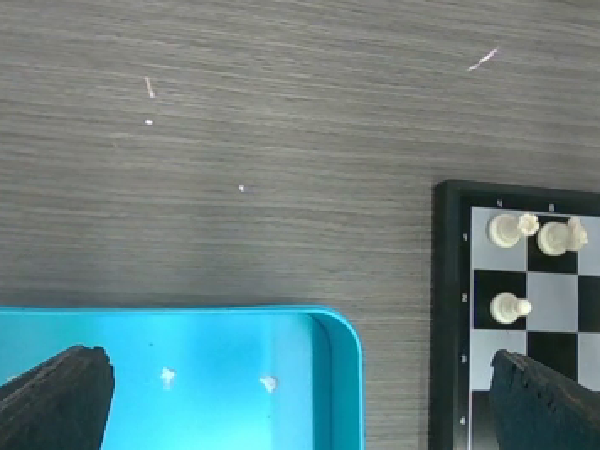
Operator: If the white pawn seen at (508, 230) gets towed away from the middle of the image, which side goes first, left or right?
Robot: Right.
Operator: Would the chessboard seen at (590, 290) have to move rightward in the picture to reach its centre?
Robot: No.
